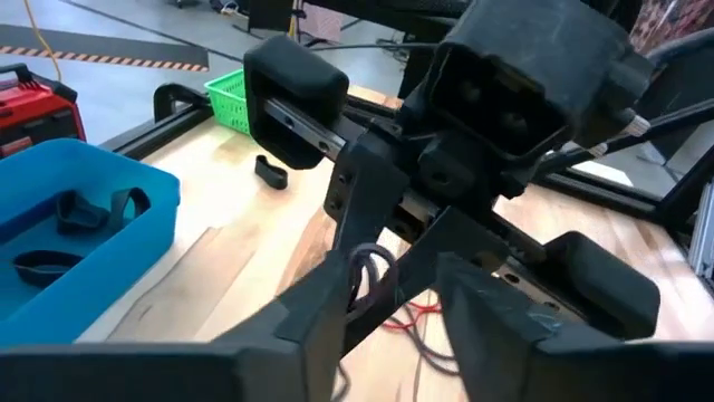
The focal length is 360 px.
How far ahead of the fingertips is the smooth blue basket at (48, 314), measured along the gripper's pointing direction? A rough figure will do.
8 cm
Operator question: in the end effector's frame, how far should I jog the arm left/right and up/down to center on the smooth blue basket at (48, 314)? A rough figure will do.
20 cm left, 8 cm down
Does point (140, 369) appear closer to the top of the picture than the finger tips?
no
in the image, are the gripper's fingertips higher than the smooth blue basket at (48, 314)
yes
